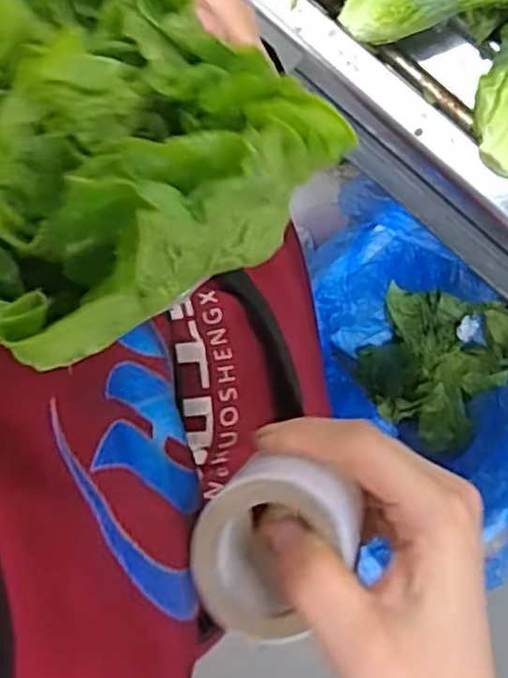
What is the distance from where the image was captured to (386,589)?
0.25 meters

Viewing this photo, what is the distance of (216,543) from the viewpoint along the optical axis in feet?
0.85

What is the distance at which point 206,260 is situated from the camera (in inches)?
8.41

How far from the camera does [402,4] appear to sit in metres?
0.46

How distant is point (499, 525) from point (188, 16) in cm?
92.8

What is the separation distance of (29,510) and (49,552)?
1.1 cm

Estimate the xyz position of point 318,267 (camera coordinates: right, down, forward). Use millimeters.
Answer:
(97, -111, 985)

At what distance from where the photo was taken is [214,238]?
20.1 cm

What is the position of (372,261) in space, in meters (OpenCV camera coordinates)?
(0.177, -0.120, 0.985)

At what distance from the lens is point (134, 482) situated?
24.0 centimetres

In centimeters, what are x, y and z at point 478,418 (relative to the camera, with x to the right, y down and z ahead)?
(37.0, 12.1, 110.7)

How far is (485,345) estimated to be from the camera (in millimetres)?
1190

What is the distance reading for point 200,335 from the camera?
36.6 cm

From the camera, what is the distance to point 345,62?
508 mm
